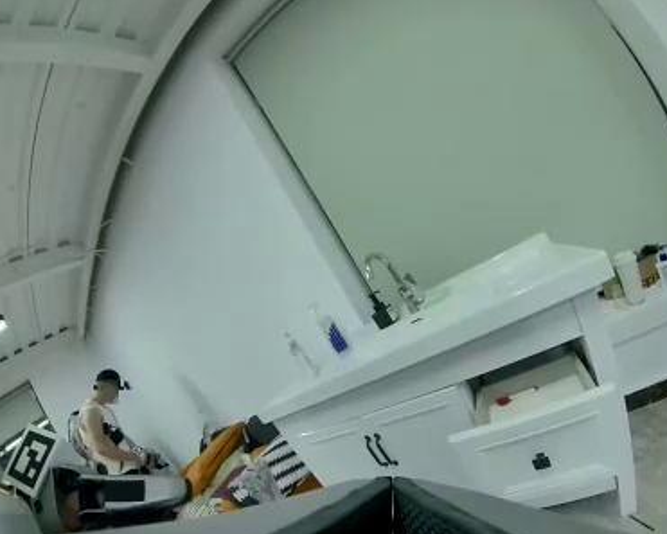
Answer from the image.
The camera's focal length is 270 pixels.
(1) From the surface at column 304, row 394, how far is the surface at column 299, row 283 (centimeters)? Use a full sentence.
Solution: The direct distance between the surface at column 304, row 394 and the surface at column 299, row 283 works out to 65.5 centimeters.
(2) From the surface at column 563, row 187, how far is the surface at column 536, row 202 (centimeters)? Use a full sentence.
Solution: The direct distance between the surface at column 563, row 187 and the surface at column 536, row 202 works out to 12.6 centimeters.
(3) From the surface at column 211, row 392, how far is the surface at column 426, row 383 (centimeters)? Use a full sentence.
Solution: The direct distance between the surface at column 211, row 392 and the surface at column 426, row 383 works out to 186.4 centimeters.
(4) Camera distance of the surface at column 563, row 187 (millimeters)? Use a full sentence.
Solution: The surface at column 563, row 187 has a depth from the camera of 853 millimeters.
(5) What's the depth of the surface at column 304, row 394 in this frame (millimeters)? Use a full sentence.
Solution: From where the picture was taken, the surface at column 304, row 394 is about 683 millimeters away.
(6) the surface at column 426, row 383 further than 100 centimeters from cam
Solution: No
